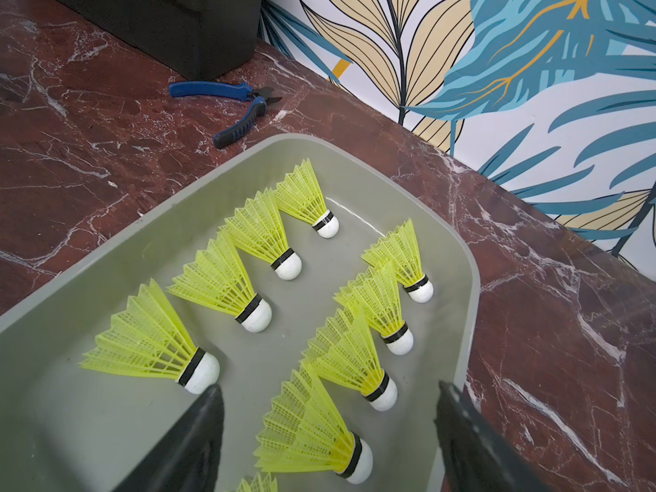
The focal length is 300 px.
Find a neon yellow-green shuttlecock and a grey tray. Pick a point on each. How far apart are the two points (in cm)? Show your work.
Neon yellow-green shuttlecock: pixel (215, 284), depth ~ 23.4 cm
Grey tray: pixel (28, 427), depth ~ 18.5 cm
Difference in the image plane ~ 12.0 cm
Depth difference = 23.4 - 18.5 = 4.9 cm
Straight-line distance = sqrt(difference in the image plane**2 + depth difference**2) = sqrt(12.0**2 + 4.9**2) = 13.0 cm
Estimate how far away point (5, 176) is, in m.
0.280
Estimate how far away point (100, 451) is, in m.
0.193
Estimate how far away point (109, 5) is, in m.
0.415
